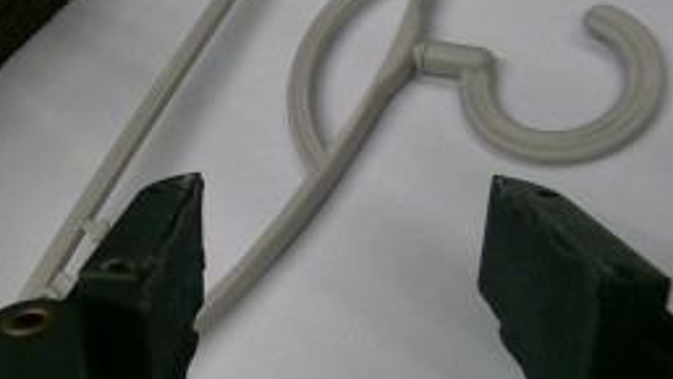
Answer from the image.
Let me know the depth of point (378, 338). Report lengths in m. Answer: 0.186
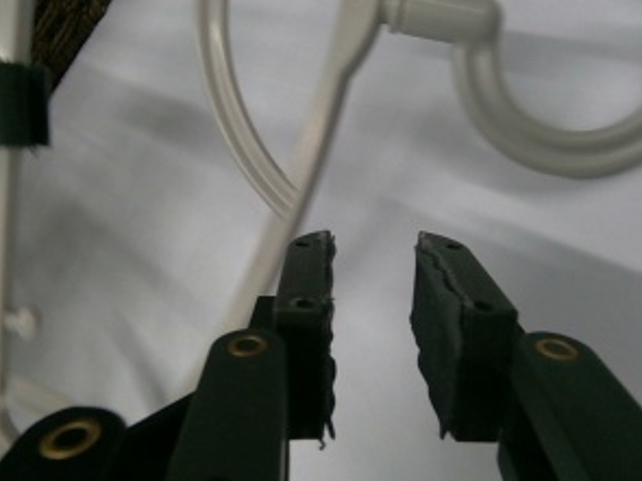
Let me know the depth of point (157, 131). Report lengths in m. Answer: 0.236
